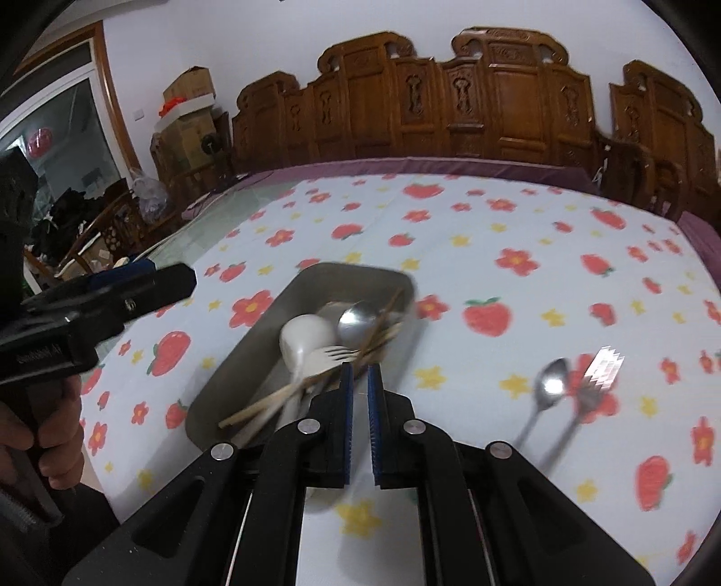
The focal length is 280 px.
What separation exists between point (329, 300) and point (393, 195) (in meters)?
0.310

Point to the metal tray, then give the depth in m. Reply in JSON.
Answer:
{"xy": [253, 356], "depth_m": 0.233}

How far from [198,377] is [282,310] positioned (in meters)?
0.134

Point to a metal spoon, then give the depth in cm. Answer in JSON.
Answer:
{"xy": [548, 388], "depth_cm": 16.9}

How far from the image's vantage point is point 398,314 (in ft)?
0.894

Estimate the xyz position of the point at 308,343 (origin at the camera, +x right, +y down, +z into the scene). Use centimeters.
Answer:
(-4.4, 3.4, 23.7)

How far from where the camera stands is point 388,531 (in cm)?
13.7

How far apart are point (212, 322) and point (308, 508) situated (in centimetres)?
27.0

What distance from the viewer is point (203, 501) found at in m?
0.046

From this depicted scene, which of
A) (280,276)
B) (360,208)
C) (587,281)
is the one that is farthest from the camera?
(360,208)

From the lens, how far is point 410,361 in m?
0.236

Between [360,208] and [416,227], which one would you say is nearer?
[416,227]

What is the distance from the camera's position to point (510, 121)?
32.89 inches

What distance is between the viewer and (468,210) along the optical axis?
41.7 centimetres

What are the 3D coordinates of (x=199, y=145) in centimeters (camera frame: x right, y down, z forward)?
(-108.3, -107.3, 142.8)

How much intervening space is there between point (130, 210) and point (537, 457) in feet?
5.457

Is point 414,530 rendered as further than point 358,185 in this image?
No

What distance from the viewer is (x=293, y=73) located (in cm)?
115.3

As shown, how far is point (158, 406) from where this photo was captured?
0.805ft
